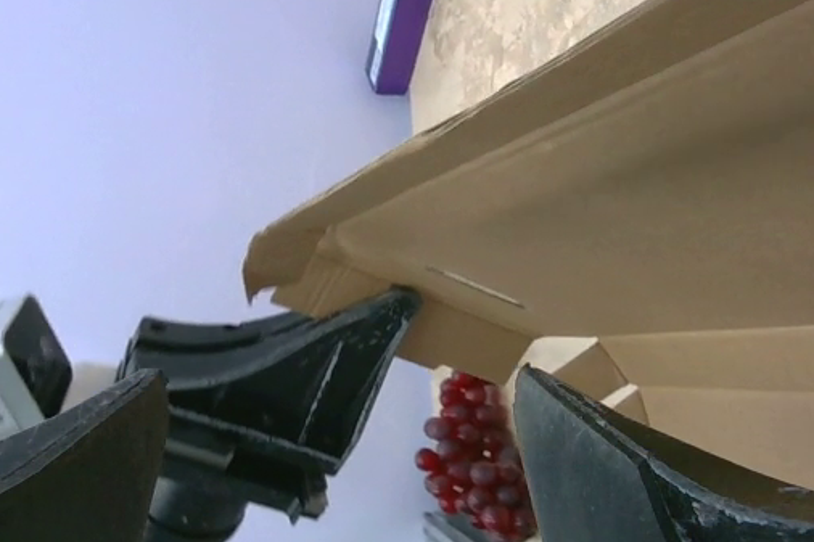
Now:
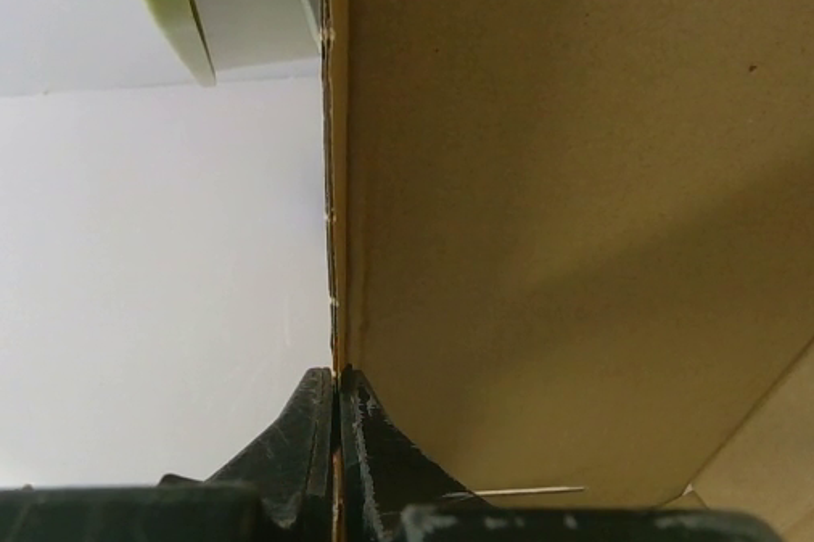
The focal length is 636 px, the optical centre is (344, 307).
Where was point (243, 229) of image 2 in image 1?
[275, 79]
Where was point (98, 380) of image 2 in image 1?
[111, 229]
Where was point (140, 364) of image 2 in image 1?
[157, 216]
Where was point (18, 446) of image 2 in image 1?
[21, 292]
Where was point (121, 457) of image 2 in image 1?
[134, 313]
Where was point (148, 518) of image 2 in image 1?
on the gripper
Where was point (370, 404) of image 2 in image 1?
on the gripper
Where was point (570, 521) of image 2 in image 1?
on the gripper
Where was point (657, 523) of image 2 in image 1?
on the gripper
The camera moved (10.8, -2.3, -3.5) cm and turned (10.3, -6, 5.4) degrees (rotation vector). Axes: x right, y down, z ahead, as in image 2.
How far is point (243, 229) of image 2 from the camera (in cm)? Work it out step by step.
In image 1: (275, 79)
Lens distortion: small
Without the rotation = (275, 79) rotated by (-10.3, 6, -5.4) degrees = (329, 206)
Parallax in x = 329 - 243 = 86 px
Pixels from centre = 329 - 344 = -15 px
Depth = (focal length * move right - pixels from centre * move ahead) / parallax = (636 * 10.8 - (-15) * (-3.5)) / 86 = (6868.8 - 52.5) / 86 = 6816.3 / 86 = 79.3 cm
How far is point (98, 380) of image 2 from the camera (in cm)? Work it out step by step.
In image 1: (111, 229)
Lens distortion: small
Without the rotation = (111, 229) rotated by (-10.3, 6, -5.4) degrees = (184, 363)
Parallax in x = 184 - 98 = 86 px
Pixels from centre = 184 - 344 = -160 px
Depth = (focal length * move right - pixels from centre * move ahead) / parallax = (636 * 10.8 - (-160) * (-3.5)) / 86 = (6868.8 - 560) / 86 = 6308.8 / 86 = 73.4 cm
